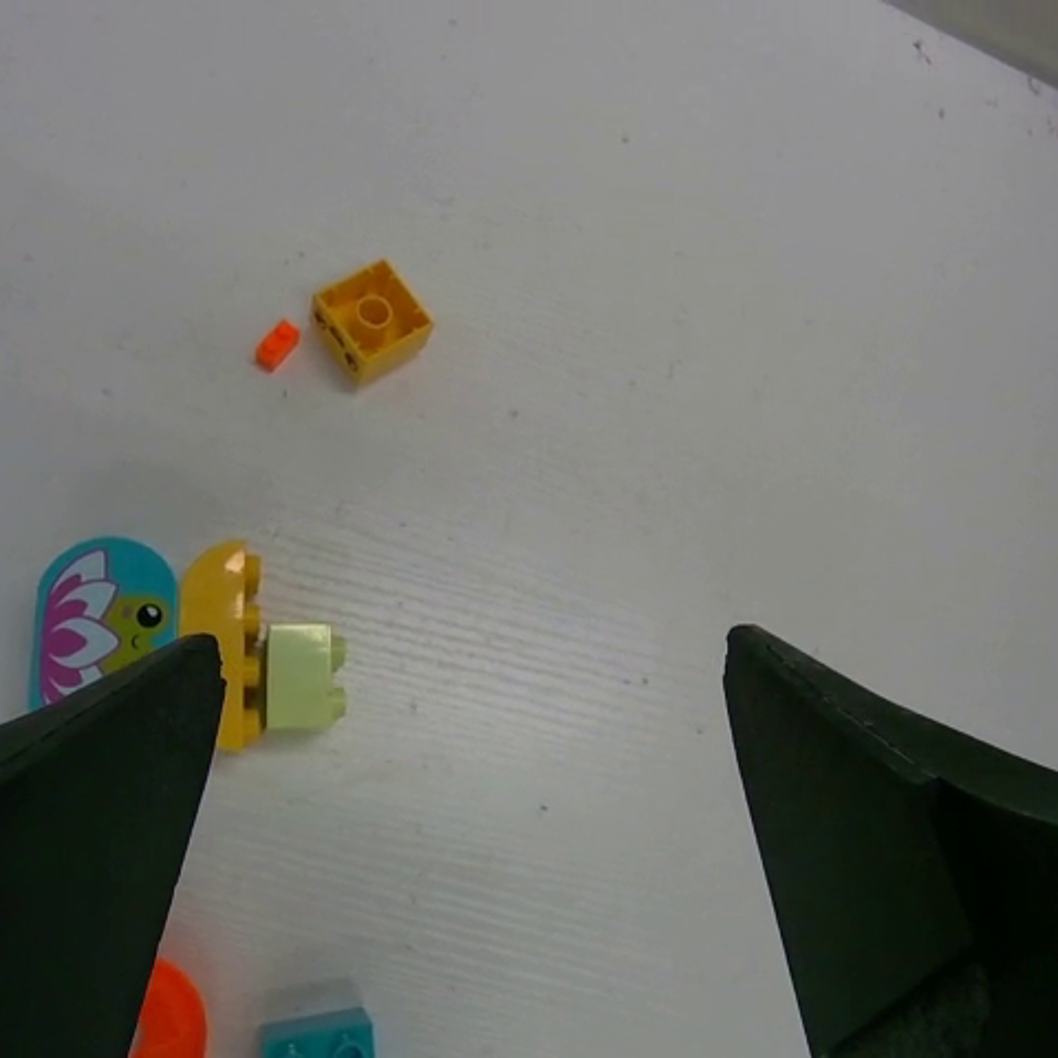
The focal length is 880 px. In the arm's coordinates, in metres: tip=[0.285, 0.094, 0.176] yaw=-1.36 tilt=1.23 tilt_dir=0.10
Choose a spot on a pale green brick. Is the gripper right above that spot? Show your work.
Pale green brick: pixel (305, 677)
Spot straight below the gripper: (360, 744)
Error right in the picture ≈ -0.021 m
Error up in the picture ≈ 0.016 m
Picture right, in the arm's axes = (cos(yaw), sin(yaw)) = (cos(-1.36), sin(-1.36)) = (0.209, -0.978)
Picture up, in the arm's axes = (-sin(yaw), cos(yaw)) = (0.978, 0.209)
Move = error right · picture right + error up · picture up = -0.021 · (0.209, -0.978) + 0.016 · (0.978, 0.209) = (0.011, 0.024) m
New position = tip + move = (0.285, 0.094) + (0.011, 0.024) = (0.296, 0.118) m
Length of the move = √(0.011² + 0.024²) = 0.026 m
Lined up (within 0.02 m)? 0.026 ≥ 0.02, so no
